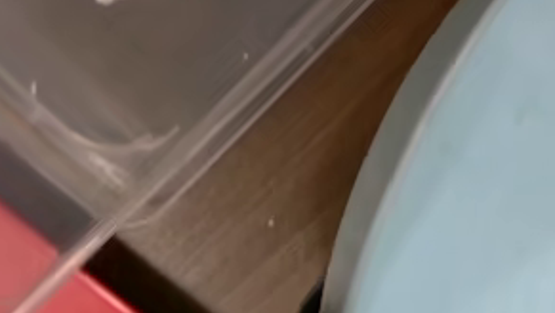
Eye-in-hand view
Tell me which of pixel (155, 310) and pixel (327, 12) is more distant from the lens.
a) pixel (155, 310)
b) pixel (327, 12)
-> a) pixel (155, 310)
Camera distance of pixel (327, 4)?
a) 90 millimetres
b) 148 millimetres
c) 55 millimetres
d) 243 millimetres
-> d) 243 millimetres
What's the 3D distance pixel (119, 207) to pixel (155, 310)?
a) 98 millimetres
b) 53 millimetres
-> b) 53 millimetres
